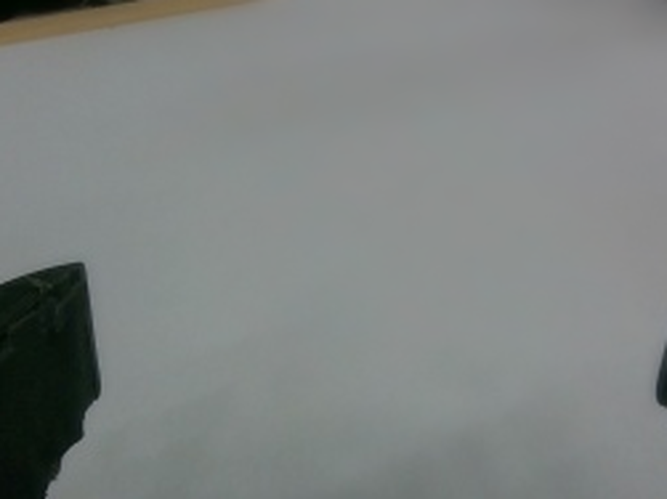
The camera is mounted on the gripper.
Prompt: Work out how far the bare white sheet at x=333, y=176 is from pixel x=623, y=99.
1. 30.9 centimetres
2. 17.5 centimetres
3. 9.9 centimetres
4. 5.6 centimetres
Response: 2. 17.5 centimetres

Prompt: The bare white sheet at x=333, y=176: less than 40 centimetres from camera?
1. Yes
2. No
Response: 1. Yes

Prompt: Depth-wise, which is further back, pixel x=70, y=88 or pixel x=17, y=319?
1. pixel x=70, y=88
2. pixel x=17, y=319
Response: 1. pixel x=70, y=88

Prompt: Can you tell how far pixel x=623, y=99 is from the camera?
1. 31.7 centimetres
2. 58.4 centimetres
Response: 1. 31.7 centimetres

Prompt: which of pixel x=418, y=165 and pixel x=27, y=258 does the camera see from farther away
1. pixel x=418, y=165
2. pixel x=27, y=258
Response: 1. pixel x=418, y=165

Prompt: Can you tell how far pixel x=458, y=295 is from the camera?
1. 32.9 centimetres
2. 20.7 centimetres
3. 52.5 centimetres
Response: 2. 20.7 centimetres

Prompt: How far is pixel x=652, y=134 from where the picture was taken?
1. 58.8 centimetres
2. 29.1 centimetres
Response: 2. 29.1 centimetres

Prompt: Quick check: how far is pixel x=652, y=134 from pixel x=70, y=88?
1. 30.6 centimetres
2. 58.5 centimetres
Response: 1. 30.6 centimetres

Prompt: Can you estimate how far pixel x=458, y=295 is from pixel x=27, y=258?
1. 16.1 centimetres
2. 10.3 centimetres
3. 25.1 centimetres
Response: 1. 16.1 centimetres

